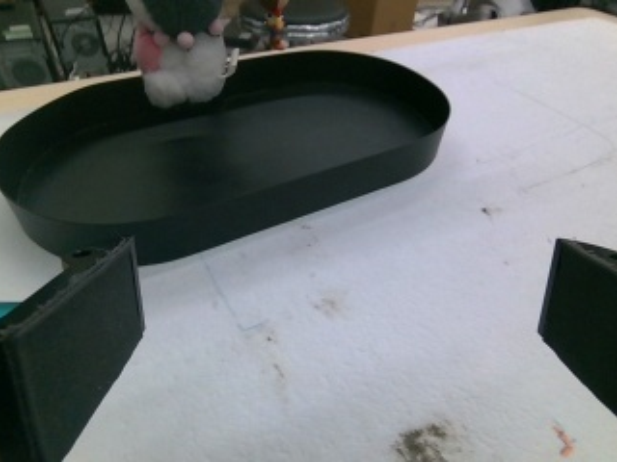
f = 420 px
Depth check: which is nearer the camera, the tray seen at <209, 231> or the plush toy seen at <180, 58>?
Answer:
The tray.
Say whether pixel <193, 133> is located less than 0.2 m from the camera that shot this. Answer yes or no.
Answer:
No.
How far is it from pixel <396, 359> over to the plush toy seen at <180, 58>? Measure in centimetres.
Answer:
21.2 cm.
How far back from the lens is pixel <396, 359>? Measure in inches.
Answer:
7.3 in.
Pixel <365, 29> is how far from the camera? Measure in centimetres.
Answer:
202.9 cm.
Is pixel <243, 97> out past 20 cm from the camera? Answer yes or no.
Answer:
Yes.
